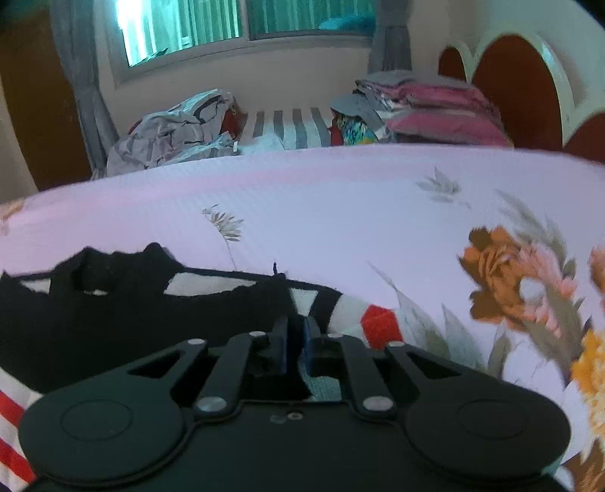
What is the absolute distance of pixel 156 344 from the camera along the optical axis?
160 mm

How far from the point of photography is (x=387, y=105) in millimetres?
738

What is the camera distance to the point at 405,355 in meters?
0.079

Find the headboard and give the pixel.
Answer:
(522,76)

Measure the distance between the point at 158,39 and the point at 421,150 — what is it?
6.124ft

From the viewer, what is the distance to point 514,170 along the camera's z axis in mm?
289

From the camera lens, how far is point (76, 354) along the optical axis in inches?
6.04

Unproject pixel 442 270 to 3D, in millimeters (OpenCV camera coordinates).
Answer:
(109, 9, 193)

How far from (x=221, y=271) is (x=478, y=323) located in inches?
7.43

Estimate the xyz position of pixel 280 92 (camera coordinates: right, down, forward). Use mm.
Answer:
(-101, -945, 1414)

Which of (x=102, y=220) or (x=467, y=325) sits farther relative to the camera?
(x=102, y=220)

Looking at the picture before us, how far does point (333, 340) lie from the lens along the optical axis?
0.321 feet

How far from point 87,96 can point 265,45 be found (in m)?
1.141

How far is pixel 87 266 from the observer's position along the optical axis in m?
0.215

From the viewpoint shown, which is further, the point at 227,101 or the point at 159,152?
the point at 227,101

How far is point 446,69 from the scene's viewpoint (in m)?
1.167

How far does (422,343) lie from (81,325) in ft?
0.827

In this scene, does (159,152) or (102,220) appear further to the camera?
(159,152)
